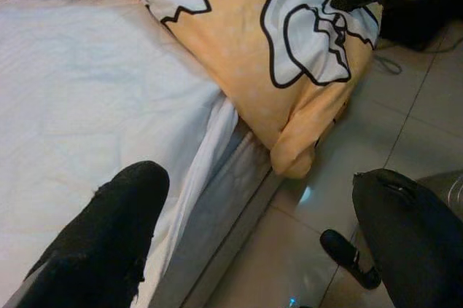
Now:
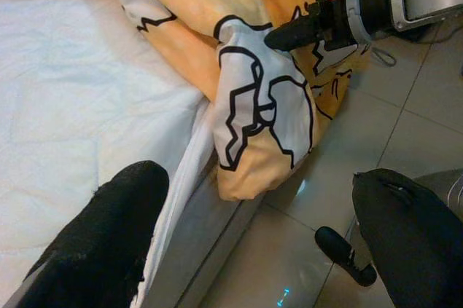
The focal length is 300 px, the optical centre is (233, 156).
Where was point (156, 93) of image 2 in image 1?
[174, 92]
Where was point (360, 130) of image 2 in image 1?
[365, 137]
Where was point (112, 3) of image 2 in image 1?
[136, 9]
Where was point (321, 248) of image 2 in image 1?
[326, 250]
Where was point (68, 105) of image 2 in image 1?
[93, 102]
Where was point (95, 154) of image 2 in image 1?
[118, 147]
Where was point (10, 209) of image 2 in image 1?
[40, 194]
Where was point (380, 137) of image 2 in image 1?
[385, 143]
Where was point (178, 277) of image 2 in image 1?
[188, 270]
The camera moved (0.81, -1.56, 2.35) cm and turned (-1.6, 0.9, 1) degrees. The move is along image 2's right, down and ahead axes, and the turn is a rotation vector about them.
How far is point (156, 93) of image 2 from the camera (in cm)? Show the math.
In image 1: (174, 92)
Lens distortion: small
Corrected for the turn = (174, 92) rotated by (1.6, -0.9, -1) degrees = (168, 84)
Shift in x = 168 - 156 = 12 px
Pixels from centre = 168 - 233 = -65 px
Depth = (focal length * move right - pixels from centre * move ahead) / shift = (300 * 0.81 - (-65) * 2.35) / 12 = (243 - (-152.75)) / 12 = 395.75 / 12 = 33.0 cm
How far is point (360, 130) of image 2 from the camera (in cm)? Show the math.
In image 1: (365, 137)
Lens distortion: small
Corrected for the turn = (365, 137) rotated by (1.6, -0.9, -1) degrees = (359, 126)
Shift in y = 126 - 130 = -4 px, too small to triangulate
Depth: about 97.3 cm
